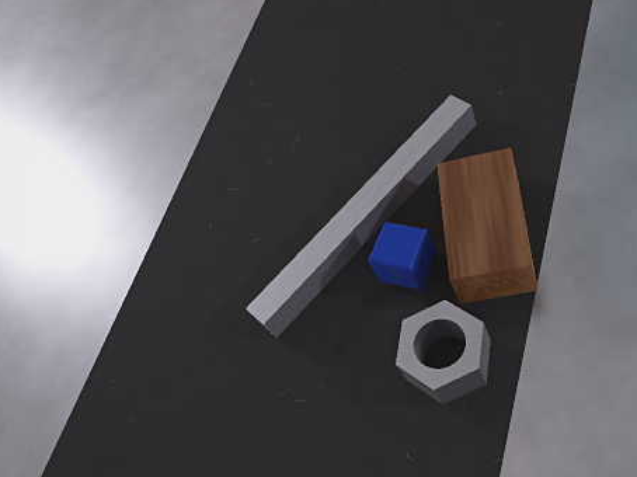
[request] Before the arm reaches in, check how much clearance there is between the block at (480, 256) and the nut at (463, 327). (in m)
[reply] ~0.008 metres
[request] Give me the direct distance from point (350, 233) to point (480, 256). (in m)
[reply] ~0.076 metres
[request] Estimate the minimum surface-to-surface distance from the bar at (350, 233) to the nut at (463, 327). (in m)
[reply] ~0.060 metres
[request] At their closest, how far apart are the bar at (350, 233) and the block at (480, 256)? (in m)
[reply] ~0.016 metres
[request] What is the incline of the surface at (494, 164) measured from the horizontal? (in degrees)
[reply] ~0 deg
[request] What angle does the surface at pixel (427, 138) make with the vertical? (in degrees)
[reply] ~89 deg
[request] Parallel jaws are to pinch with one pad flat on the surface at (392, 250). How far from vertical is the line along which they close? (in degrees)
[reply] ~0 deg
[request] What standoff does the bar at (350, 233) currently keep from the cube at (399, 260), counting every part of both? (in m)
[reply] ~0.015 metres
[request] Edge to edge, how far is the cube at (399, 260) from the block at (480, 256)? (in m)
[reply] ~0.009 metres
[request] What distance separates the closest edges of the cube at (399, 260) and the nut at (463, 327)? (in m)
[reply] ~0.022 metres
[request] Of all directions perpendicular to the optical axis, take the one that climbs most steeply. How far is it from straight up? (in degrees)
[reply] ~51 deg
